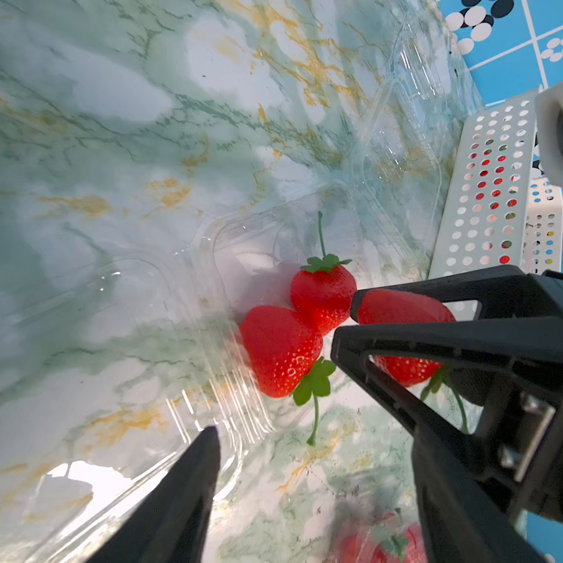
how much to nudge the hand left or right for the red strawberry at (x=284, y=343)
Give it in centimetres.
left by 1.2cm

How far ahead along the tool axis is the red strawberry at (x=284, y=343) from the TCP? Give it in centimetres.
5.8cm

